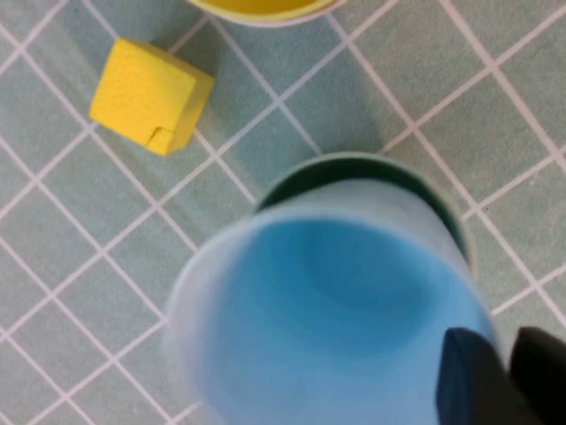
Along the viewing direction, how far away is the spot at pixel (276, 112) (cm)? Relative to the camera, the spot at pixel (276, 112) sits at a depth of 28.2 cm.
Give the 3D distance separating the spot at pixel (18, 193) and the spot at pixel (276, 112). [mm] The direct distance between the spot at pixel (18, 193) and the spot at pixel (276, 112) works out to 158 mm.
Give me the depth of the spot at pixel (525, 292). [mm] Measured from the camera, the spot at pixel (525, 292) is 295 mm away.
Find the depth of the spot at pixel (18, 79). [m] The spot at pixel (18, 79) appears at a camera distance of 0.294 m.
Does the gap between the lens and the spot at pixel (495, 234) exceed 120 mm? yes
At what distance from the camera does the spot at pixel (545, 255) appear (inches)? Relative to the camera, the spot at pixel (545, 255) sits at a depth of 11.4 in.
